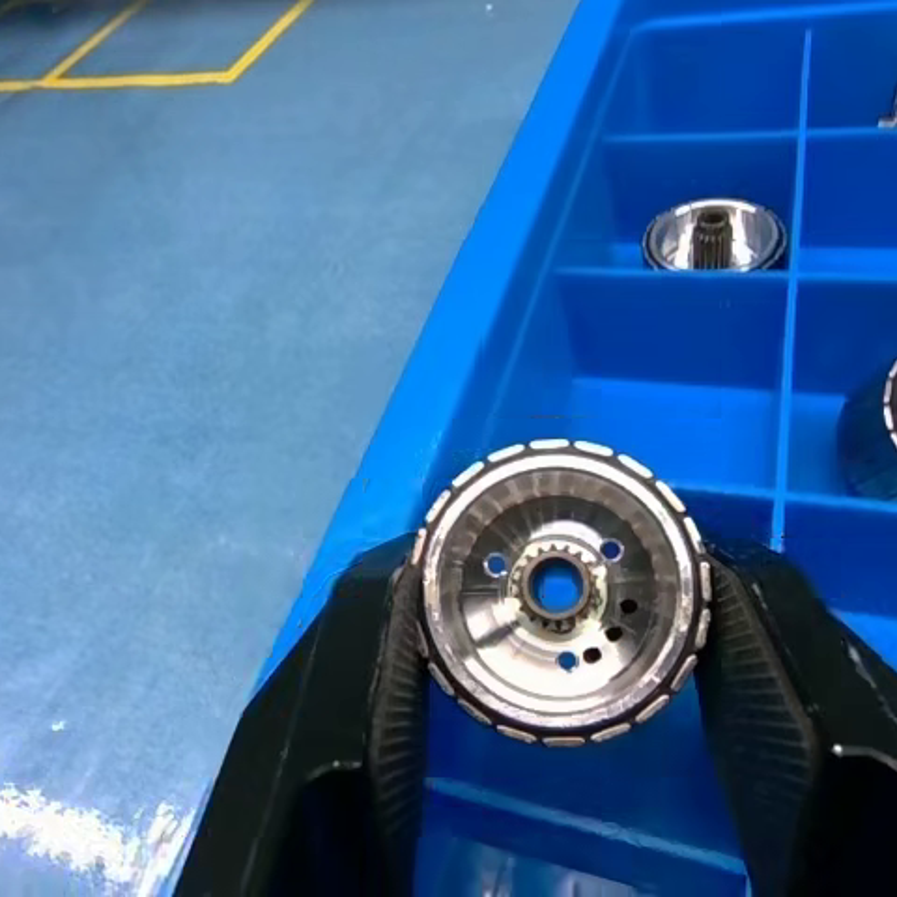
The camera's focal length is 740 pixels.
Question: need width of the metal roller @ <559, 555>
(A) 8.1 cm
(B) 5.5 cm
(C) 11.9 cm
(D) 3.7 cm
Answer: D

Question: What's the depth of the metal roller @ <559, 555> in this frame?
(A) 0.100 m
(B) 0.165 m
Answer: A

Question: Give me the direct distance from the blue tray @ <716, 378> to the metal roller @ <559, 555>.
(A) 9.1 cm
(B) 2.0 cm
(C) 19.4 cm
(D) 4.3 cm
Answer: A

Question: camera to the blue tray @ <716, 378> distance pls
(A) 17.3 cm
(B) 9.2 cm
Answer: A

